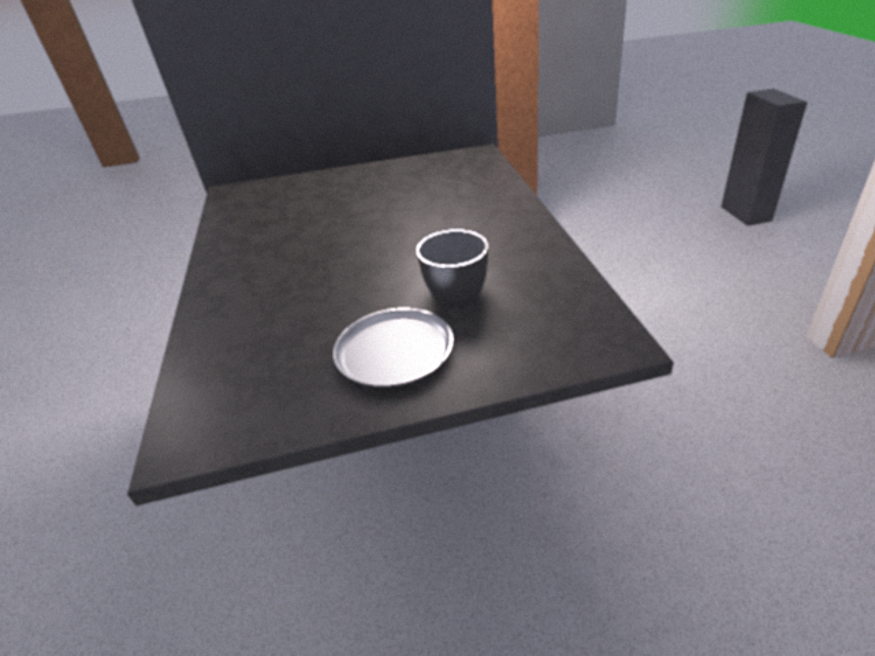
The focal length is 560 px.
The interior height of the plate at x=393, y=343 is 1.3 cm.
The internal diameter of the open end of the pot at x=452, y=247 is 11.6 cm.
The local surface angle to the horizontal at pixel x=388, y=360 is 0°.
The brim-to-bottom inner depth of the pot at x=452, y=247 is 8.5 cm.
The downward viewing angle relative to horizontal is 38°.
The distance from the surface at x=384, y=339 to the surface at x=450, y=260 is 21.6 cm.
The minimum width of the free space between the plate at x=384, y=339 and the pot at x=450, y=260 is 4.1 cm.
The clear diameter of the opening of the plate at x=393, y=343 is 17.9 cm.
